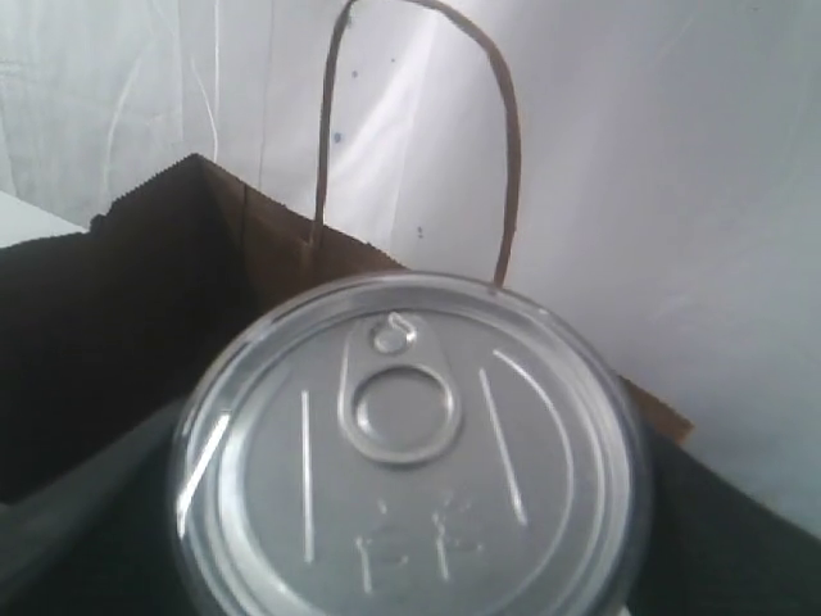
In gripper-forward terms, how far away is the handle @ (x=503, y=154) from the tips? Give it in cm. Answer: 42.1
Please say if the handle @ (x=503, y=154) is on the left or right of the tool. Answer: right
